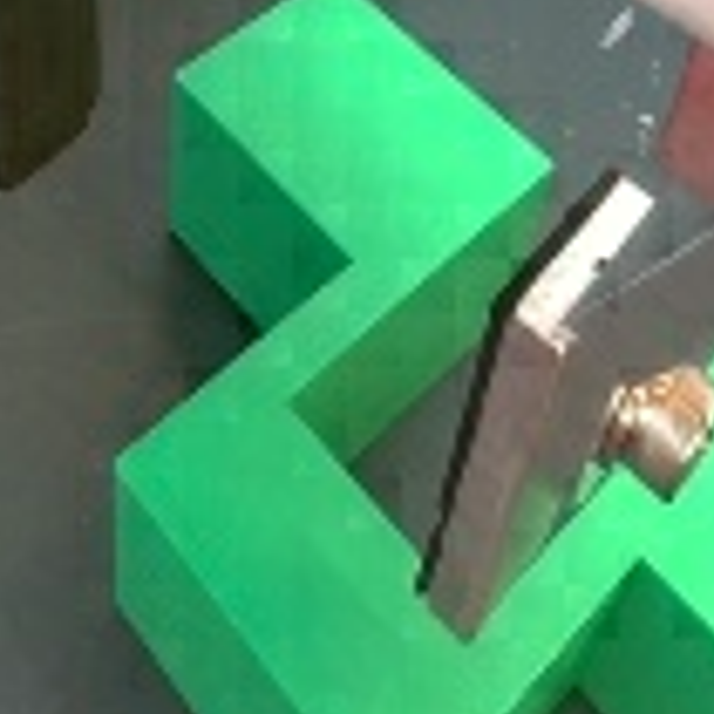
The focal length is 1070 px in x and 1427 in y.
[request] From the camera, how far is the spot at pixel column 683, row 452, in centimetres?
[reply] 12 centimetres
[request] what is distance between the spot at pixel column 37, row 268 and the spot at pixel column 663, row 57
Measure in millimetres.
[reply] 165 millimetres
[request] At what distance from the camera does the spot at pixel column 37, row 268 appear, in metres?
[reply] 0.22 metres
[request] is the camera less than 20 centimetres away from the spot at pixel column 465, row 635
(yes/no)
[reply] Yes
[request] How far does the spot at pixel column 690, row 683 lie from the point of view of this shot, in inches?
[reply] 7 inches
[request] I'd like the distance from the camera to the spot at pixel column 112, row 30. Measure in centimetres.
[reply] 27 centimetres
